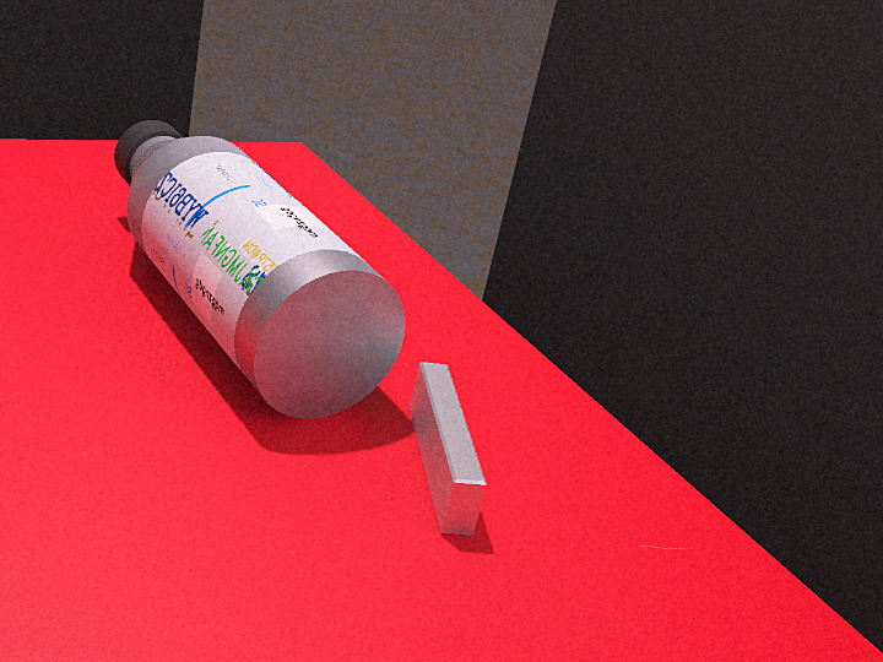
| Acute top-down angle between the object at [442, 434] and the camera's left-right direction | 81° |
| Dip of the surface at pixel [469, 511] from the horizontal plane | 90° |
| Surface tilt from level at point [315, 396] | 90° |
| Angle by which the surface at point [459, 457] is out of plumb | 90° |
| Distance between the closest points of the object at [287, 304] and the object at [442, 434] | 0.8 cm |
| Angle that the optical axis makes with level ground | 26° |
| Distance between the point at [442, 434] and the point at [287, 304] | 6.2 cm |
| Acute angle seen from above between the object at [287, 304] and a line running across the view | 57° |
